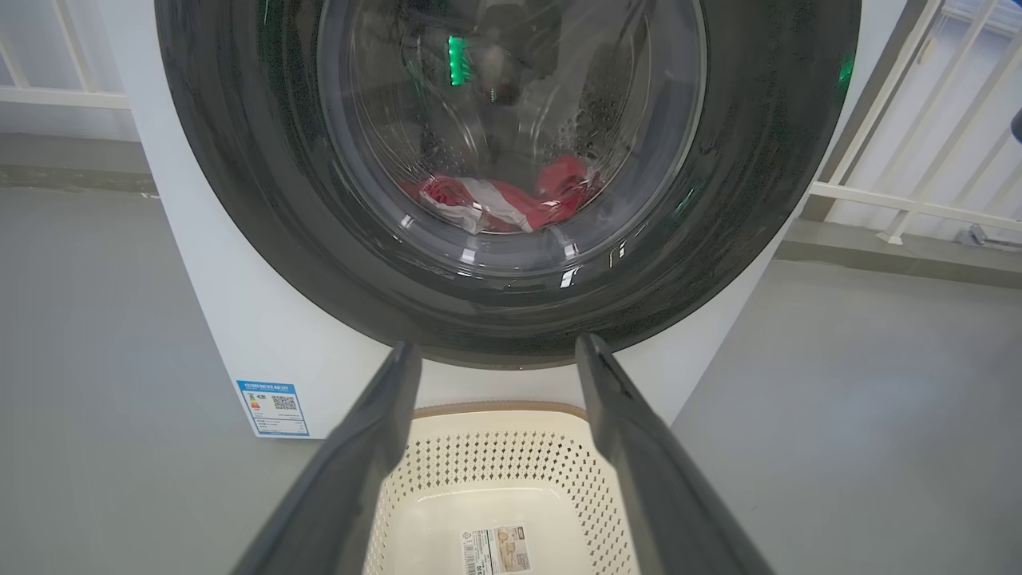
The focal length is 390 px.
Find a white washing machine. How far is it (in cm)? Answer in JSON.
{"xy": [481, 178], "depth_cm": 43.4}
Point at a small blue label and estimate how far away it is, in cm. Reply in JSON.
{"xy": [271, 398], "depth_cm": 45.4}
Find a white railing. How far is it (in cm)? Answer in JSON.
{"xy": [924, 198], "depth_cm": 113.6}
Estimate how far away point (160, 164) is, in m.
0.293
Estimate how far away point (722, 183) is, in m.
0.308
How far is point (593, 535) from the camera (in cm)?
44.1
